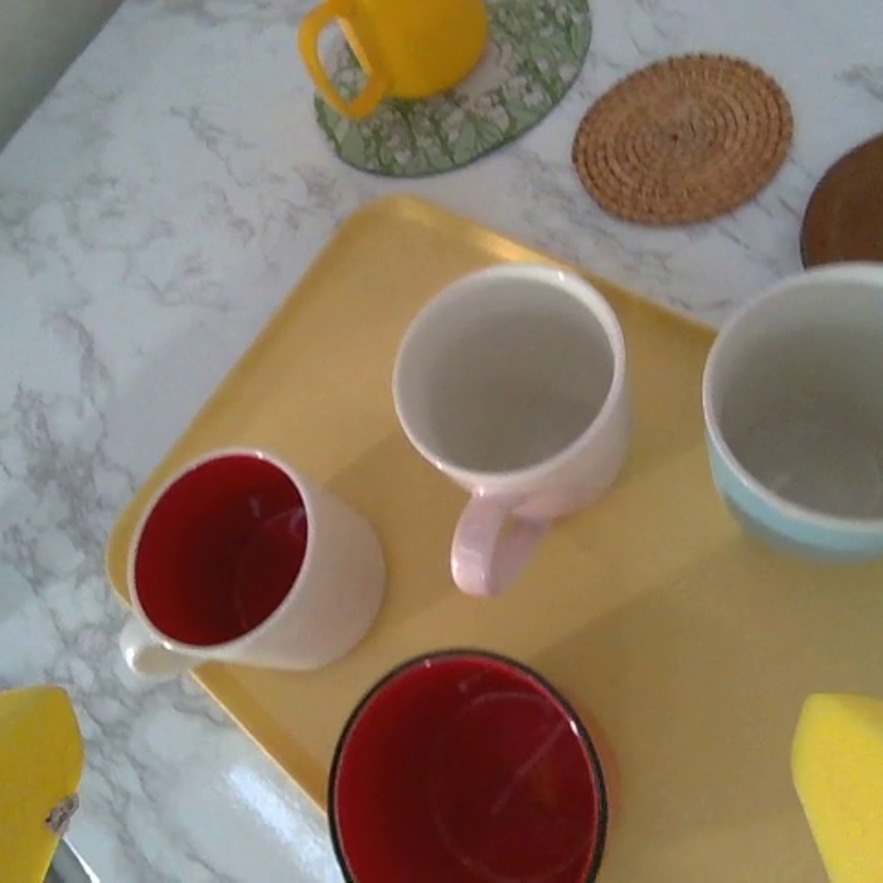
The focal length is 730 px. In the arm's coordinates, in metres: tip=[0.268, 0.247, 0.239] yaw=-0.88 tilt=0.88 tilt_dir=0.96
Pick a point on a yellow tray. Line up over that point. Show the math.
Yellow tray: pixel (687, 639)
Going straight down, the gripper lands at: (582, 745)
Error right in the picture ≈ 0.034 m
Error up in the picture ≈ 0.042 m
Picture right, in the arm's axes = (cos(yaw), sin(yaw)) = (cos(-0.88), sin(-0.88)) = (0.637, -0.771)
Picture up, in the arm's axes = (-sin(yaw), cos(yaw)) = (0.771, 0.637)
Move = error right × picture right + error up × picture up = 0.034 × (0.637, -0.771) + 0.042 × (0.771, 0.637) = (0.054, 0.001) m
Target = tip + move = (0.268, 0.247) + (0.054, 0.001) = (0.322, 0.248) m
Length of the move = √(0.054² + 0.001²) = 0.054 m
Lined up to begin with (within 0.02 m)? 0.054 ≥ 0.02, so no
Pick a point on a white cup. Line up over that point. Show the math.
White cup: pixel (512, 372)
Going straight down, the gripper lands at: (582, 745)
Error right in the picture ≈ -0.023 m
Error up in the picture ≈ 0.149 m
Picture right, in the arm's axes = (cos(yaw), sin(yaw)) = (cos(-0.88), sin(-0.88)) = (0.637, -0.771)
Picture up, in the arm's axes = (-sin(yaw), cos(yaw)) = (0.771, 0.637)
Move = error right × picture right + error up × picture up = -0.023 × (0.637, -0.771) + 0.149 × (0.771, 0.637) = (0.100, 0.113) m
Target = tip + move = (0.268, 0.247) + (0.100, 0.113) = (0.368, 0.360) m
Length of the move = √(0.100² + 0.113²) = 0.151 m
Lined up to begin with (within 0.02 m)? 0.151 ≥ 0.02, so no
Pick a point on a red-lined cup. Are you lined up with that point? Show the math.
Red-lined cup: pixel (254, 569)
Going straight down, the gripper lands at: (582, 745)
Error right in the picture ≈ -0.163 m
Error up in the picture ≈ 0.082 m
Picture right, in the arm's axes = (cos(yaw), sin(yaw)) = (cos(-0.88), sin(-0.88)) = (0.637, -0.771)
Picture up, in the arm's axes = (-sin(yaw), cos(yaw)) = (0.771, 0.637)
Move = error right × picture right + error up × picture up = -0.163 × (0.637, -0.771) + 0.082 × (0.771, 0.637) = (-0.041, 0.178) m
Target = tip + move = (0.268, 0.247) + (-0.041, 0.178) = (0.227, 0.425) m
Length of the move = √((-0.041)² + 0.178²) = 0.183 m
Lined up (within 0.02 m)? 0.183 ≥ 0.02, so no
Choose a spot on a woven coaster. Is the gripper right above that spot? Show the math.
Woven coaster: pixel (687, 137)
Going straight down, the gripper lands at: (582, 745)
Error right in the picture ≈ 0.067 m
Error up in the picture ≈ 0.291 m
Picture right, in the arm's axes = (cos(yaw), sin(yaw)) = (cos(-0.88), sin(-0.88)) = (0.637, -0.771)
Picture up, in the arm's axes = (-sin(yaw), cos(yaw)) = (0.771, 0.637)
Move = error right × picture right + error up × picture up = 0.067 × (0.637, -0.771) + 0.291 × (0.771, 0.637) = (0.267, 0.134) m
Target = tip + move = (0.268, 0.247) + (0.267, 0.134) = (0.535, 0.381) m
Length of the move = √(0.267² + 0.134²) = 0.299 m
Lined up (within 0.02 m)? 0.299 ≥ 0.02, so no
